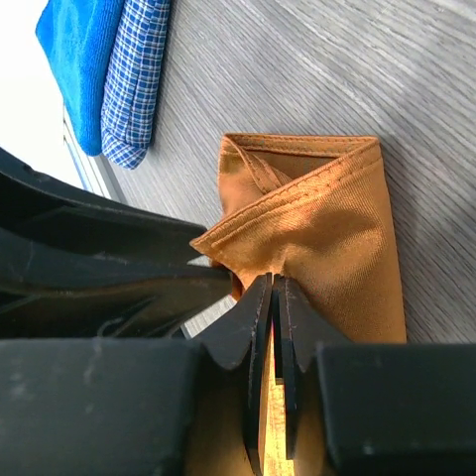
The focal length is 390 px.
Question: Given a maximum fingertip travel of 34 cm, is the blue towel @ 75,30 out of reach of the gripper?
[A] Yes
[B] No
Answer: [B]

Question: Which horizontal direction must the checkered cloth @ 131,88 itself travel to be centred in the picture?
[A] left
[B] right
Answer: [B]

